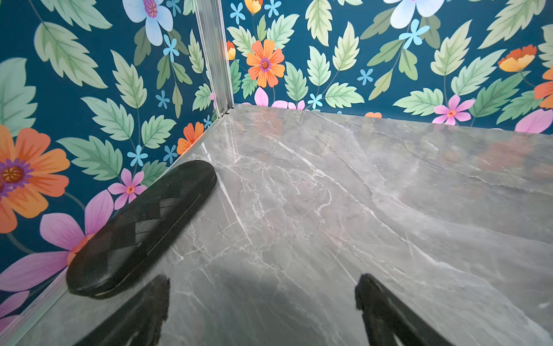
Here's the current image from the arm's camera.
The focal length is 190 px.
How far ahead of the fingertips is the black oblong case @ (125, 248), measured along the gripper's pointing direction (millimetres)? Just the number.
61
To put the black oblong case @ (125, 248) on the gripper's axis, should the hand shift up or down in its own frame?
down
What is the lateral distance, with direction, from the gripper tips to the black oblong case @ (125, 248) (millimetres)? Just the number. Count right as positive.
-123
